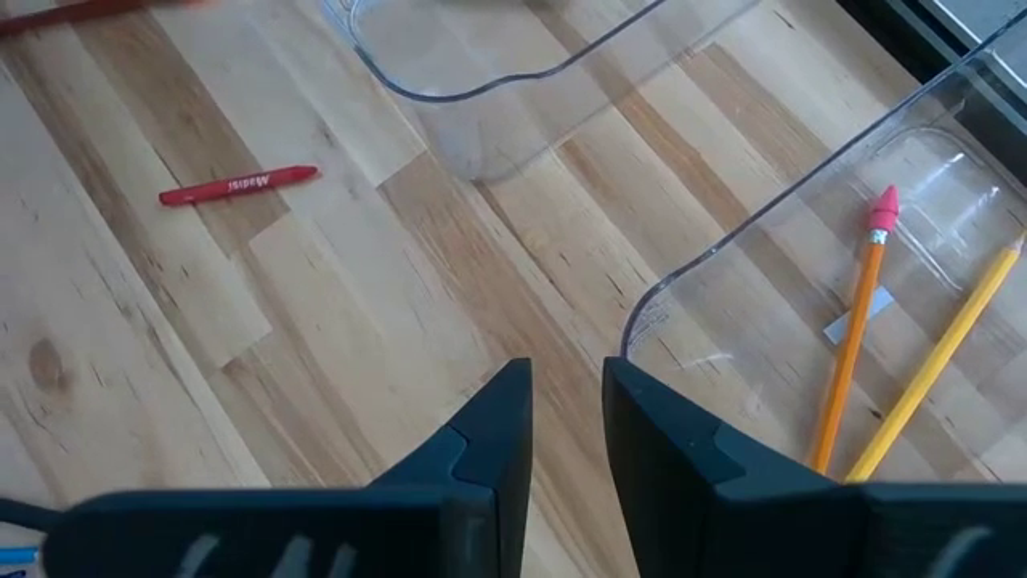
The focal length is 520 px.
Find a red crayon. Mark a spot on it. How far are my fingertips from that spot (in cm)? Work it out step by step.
Where the fingertips would meet: at (575, 380), depth ≈ 10.9 cm
Red crayon: at (280, 177), depth ≈ 29.2 cm
Ahead = object depth - fingertip depth = 29.2 - 10.9 = 18.3 cm
Right of the fingertips ≈ -14.8 cm
Down from the fingertips ≈ -8.2 cm
Distance = √(ahead² + right² + down²) = √(18.3² + (-14.8)² + (-8.2)²) = 24.9 cm
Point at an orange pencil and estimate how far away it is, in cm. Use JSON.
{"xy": [886, 209], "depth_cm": 26.6}
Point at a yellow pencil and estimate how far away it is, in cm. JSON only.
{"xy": [1003, 264], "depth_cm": 26.8}
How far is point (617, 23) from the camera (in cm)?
30.4
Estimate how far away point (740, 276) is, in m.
0.276
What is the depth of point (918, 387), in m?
0.256
